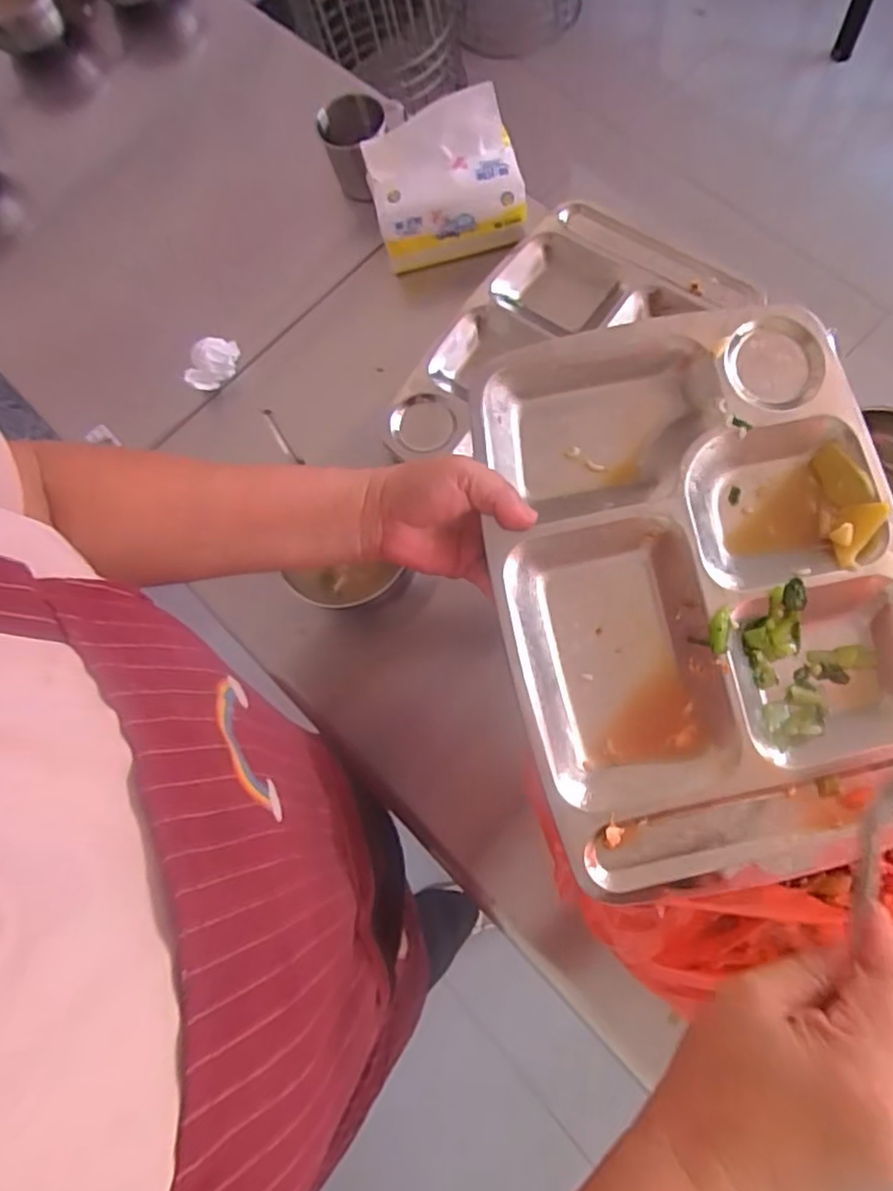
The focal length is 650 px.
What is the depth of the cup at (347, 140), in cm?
70.5
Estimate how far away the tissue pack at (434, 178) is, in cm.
65.1
